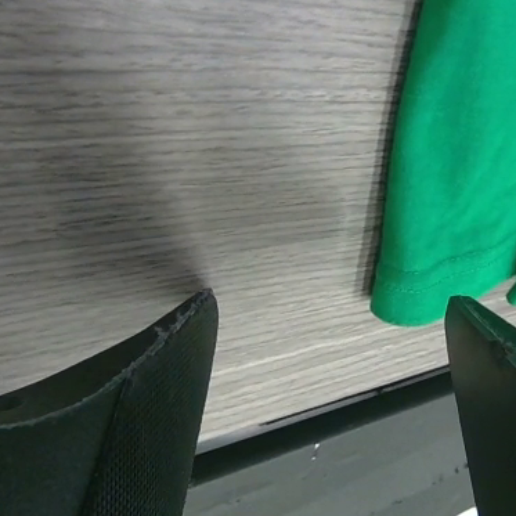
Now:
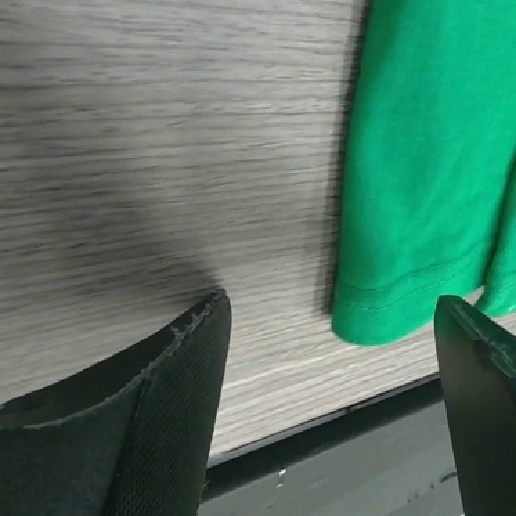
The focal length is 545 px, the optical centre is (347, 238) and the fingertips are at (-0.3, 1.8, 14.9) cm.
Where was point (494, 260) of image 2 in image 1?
out of view
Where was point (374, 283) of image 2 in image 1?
[413, 266]
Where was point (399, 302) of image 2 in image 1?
[436, 285]
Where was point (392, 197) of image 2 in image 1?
[433, 184]
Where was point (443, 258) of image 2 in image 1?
[479, 245]
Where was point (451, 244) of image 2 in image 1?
[488, 232]
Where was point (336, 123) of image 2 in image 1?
[385, 113]
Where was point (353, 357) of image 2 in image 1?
[389, 338]
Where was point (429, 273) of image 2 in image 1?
[466, 259]
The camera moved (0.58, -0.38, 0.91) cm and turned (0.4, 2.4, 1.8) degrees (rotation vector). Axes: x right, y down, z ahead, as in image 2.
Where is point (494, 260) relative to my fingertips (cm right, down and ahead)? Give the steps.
Match in image 1: out of view, so can't triangulate
Depth by eye ≈ 20.0 cm
Right of the camera = (x - centre x) × depth / focal length = (494 - 347) × 20.0 / 545 = 5.4 cm
Down from the camera = (y - centre y) × depth / focal length = (260 - 238) × 20.0 / 545 = 0.8 cm
From the fingertips = (right, down, depth) - fingertips = (5.4, 0.8, 20.0) - (-0.3, 1.8, 14.9) = (5.7, -1.0, 5.1) cm
Would the fingertips close on that exact spot? no
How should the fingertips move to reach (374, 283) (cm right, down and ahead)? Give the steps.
Match in image 1: (413, 266)
Lens distortion: small
Without the rotation = (413, 266) rotated by (-0.4, -2.4, -1.8) degrees = (391, 268)
Disparity in x = 391 - 374 = 17 px
Pixels from centre = 391 - 347 = 44 px
Depth = (focal length × move right - pixels from centre × move ahead) / disparity = (545 × 0.58 - 44 × 0.91) / 17 = (316.1 - 40.04) / 17 = 276.06 / 17 = 16.2 cm
Right of the camera = (x - centre x) × depth / focal length = (374 - 347) × 16.2 / 545 = 0.8 cm
Down from the camera = (y - centre y) × depth / focal length = (283 - 238) × 16.2 / 545 = 1.3 cm
From the fingertips = (right, down, depth) - fingertips = (0.8, 1.3, 16.2) - (-0.3, 1.8, 14.9) = (1.1, -0.5, 1.3) cm
Would the fingertips close on that exact spot? maybe
